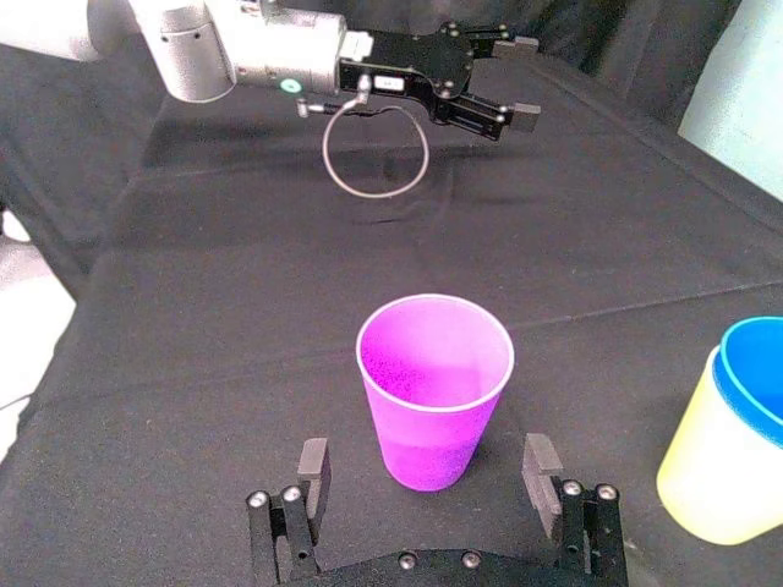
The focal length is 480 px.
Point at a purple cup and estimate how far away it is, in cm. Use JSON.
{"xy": [433, 354], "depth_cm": 24.0}
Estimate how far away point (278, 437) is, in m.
0.26
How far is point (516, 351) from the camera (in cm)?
30.5
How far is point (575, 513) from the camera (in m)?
0.14
